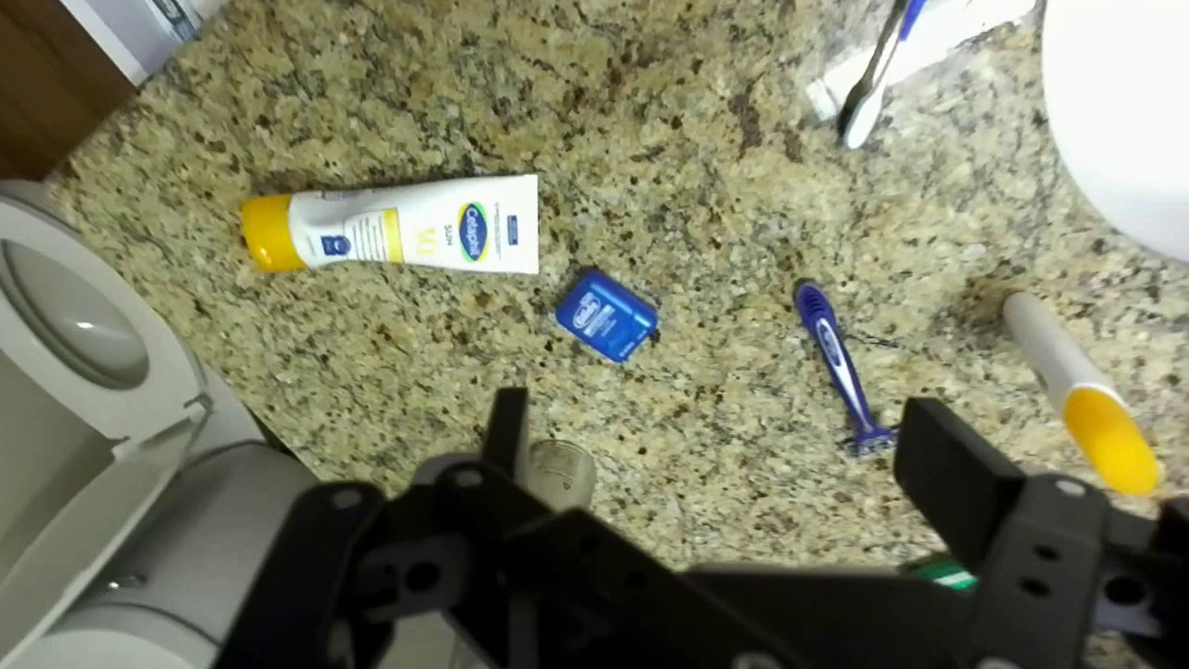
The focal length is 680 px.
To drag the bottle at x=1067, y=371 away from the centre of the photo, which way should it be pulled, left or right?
Right
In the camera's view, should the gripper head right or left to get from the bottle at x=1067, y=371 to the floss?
Left
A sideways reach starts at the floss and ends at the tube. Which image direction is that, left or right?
Left
